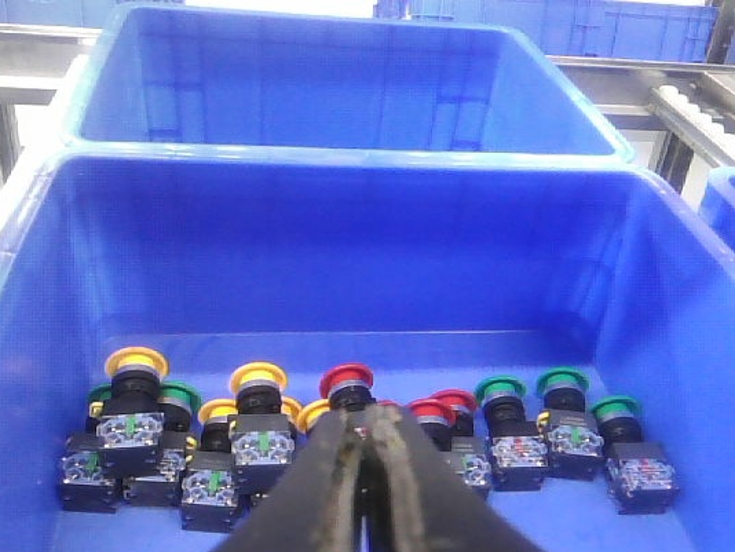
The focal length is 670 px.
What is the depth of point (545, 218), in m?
0.52
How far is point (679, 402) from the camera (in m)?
0.45
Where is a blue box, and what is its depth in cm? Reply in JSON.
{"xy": [201, 76], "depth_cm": 73.7}
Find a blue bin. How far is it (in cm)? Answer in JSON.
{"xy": [446, 276], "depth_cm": 54.0}
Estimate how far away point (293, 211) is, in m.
0.48
